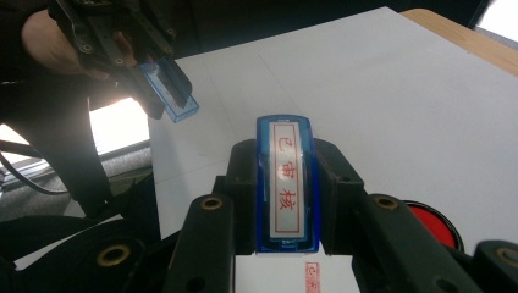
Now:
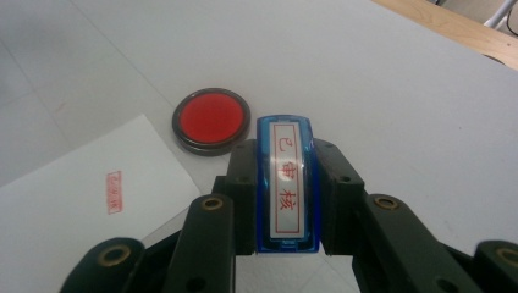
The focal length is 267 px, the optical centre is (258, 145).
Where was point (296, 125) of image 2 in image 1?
moved
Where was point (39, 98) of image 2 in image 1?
hidden
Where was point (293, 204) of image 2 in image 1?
moved
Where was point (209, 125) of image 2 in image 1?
hidden
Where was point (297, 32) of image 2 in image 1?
[506, 150]
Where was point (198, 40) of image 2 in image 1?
[390, 137]
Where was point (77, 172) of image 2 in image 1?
hidden
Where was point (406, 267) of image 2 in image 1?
on the gripper
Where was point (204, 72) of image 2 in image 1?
[398, 175]
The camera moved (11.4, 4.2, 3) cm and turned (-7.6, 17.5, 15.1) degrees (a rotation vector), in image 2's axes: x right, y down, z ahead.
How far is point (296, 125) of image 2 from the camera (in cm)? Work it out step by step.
Match in image 1: it moved, so can't triangulate
Estimated depth: about 9.6 cm
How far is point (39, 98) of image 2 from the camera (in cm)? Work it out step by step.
Match in image 1: hidden, so can't triangulate
Estimated depth: about 26.2 cm
